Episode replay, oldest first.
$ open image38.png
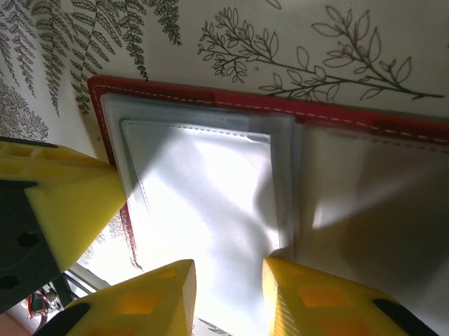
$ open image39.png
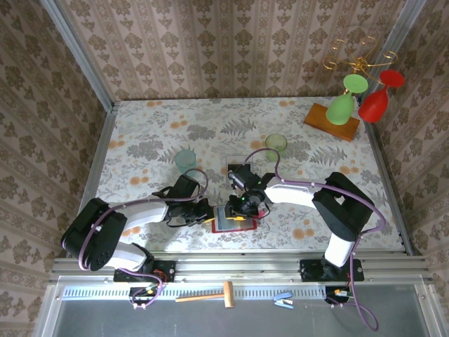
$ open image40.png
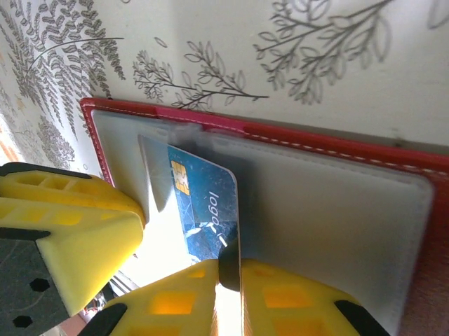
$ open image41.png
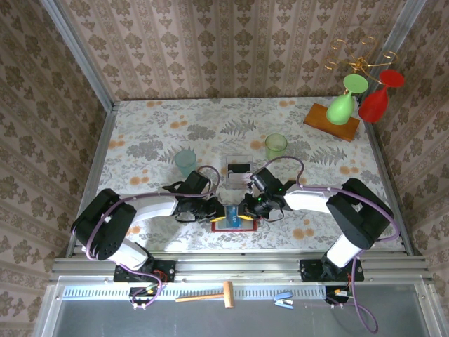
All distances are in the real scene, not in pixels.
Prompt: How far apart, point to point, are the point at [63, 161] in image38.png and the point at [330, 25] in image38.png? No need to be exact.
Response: 11cm.

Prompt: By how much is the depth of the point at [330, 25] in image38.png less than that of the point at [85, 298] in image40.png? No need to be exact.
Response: 4cm.

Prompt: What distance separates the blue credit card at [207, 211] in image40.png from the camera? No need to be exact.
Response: 9cm.

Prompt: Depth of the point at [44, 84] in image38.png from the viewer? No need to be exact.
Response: 13cm.

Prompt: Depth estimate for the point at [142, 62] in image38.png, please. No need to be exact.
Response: 9cm.

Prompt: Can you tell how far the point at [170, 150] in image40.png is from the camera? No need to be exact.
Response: 10cm.

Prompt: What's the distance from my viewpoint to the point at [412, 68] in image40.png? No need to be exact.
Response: 5cm.

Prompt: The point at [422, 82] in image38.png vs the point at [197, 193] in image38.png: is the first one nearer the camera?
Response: Yes.

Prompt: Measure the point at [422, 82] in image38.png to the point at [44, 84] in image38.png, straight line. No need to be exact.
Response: 15cm.

